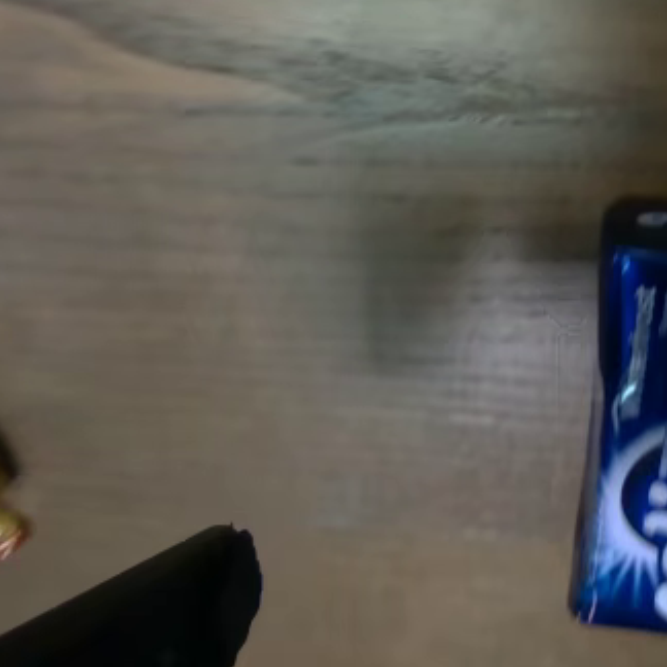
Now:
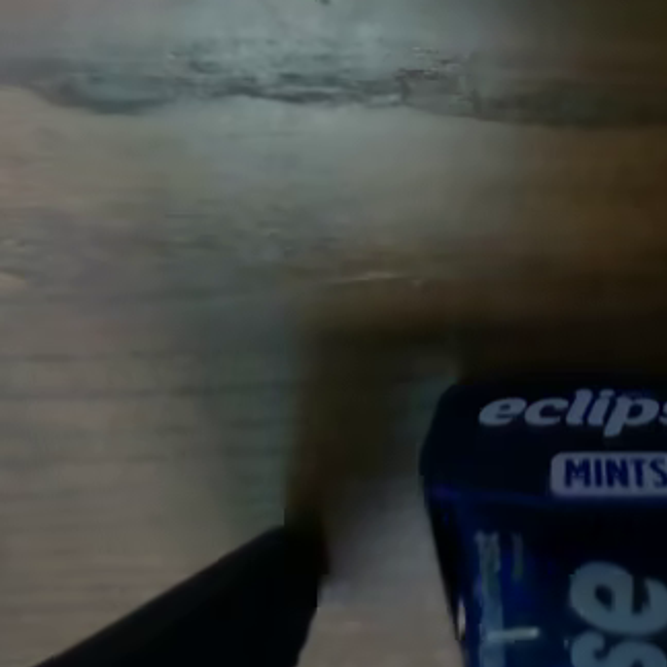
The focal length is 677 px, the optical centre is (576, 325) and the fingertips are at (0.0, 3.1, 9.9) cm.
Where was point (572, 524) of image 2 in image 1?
out of view
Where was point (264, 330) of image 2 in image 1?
[467, 151]
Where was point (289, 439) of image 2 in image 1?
[468, 247]
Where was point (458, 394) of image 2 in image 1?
[619, 203]
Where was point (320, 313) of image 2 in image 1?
[513, 141]
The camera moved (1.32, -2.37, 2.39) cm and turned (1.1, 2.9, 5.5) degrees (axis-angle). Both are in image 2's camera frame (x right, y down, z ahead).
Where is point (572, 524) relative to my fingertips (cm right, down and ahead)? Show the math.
In image 1: out of view, so can't triangulate
Depth: about 6.5 cm
Right of the camera = (x - centre x) * depth / focal length = (572 - 576) * 6.5 / 677 = 0.0 cm
Down from the camera = (y - centre y) * depth / focal length = (524 - 325) * 6.5 / 677 = 1.9 cm
From the fingertips = (right, down, depth) - fingertips = (0.0, 1.9, 6.5) - (0.0, 3.1, 9.9) = (0.0, -1.2, -3.4) cm
Between the fingers? no
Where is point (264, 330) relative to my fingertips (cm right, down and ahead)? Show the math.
In image 1: (467, 151)
Lens distortion: small
With the camera's turn undone = (467, 151) rotated by (-1.1, -2.9, -5.5) degrees = (416, 176)
Parallax in y = 176 - 330 = -154 px
Pixels from centre = 176 - 325 = -149 px
Depth = (focal length * move down - pixels from centre * move ahead) / parallax = (677 * (-2.37) - (-149) * 2.39) / (-154) = (-1604.49 - (-356.11)) / (-154) = -1248.38 / (-154) = 8.1 cm
Right of the camera = (x - centre x) * depth / focal length = (264 - 576) * 8.1 / 677 = -3.7 cm
Down from the camera = (y - centre y) * depth / focal length = (330 - 325) * 8.1 / 677 = 0.1 cm
From the fingertips = (right, down, depth) - fingertips = (-3.7, 0.1, 8.1) - (0.0, 3.1, 9.9) = (-3.7, -3.0, -1.8) cm
Between the fingers? no
